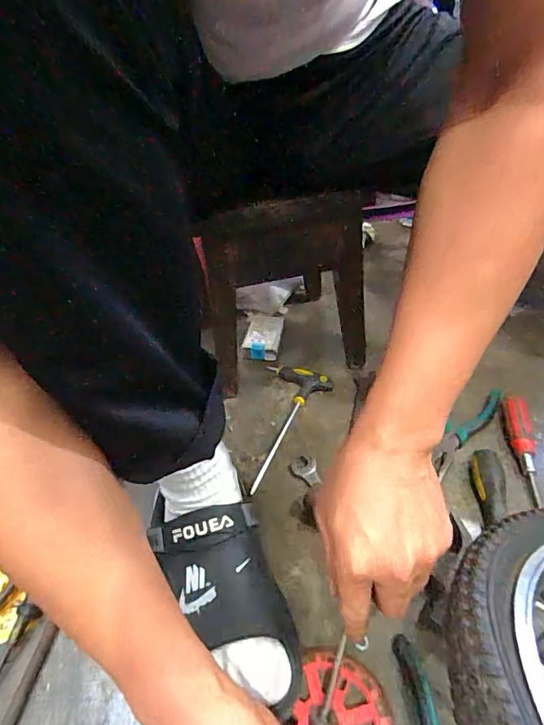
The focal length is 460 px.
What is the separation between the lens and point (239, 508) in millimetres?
409

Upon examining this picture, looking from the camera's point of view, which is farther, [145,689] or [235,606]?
[235,606]

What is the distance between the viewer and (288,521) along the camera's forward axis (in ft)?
1.636

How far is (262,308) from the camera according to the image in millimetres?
785

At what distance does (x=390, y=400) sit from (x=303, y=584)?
24.7 cm

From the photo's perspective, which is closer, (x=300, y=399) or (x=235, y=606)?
(x=235, y=606)

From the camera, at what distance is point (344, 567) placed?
0.991 ft

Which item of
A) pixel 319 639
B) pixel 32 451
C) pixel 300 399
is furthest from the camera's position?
pixel 300 399

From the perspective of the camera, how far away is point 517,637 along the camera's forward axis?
0.284 m

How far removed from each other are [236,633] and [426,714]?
159mm

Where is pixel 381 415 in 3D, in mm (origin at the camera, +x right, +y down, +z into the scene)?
(75, 36, 312)

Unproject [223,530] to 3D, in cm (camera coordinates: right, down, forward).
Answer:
(-4.2, 14.6, 39.4)

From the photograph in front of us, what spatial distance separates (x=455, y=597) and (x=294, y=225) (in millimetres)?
383

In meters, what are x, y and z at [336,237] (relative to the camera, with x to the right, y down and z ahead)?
(0.076, -0.147, 0.535)

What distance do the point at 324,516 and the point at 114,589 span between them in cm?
14.9

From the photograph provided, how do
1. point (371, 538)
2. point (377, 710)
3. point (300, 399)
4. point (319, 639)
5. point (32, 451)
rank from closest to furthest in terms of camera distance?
point (32, 451), point (371, 538), point (377, 710), point (319, 639), point (300, 399)

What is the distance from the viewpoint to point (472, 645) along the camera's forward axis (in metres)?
0.262

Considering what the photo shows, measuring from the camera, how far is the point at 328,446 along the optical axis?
57.5 cm

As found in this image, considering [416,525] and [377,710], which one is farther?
[377,710]

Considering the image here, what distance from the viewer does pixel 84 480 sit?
265 mm

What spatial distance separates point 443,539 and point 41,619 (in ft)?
1.248

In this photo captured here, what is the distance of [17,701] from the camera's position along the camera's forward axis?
15.40 inches

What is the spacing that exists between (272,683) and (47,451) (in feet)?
0.806
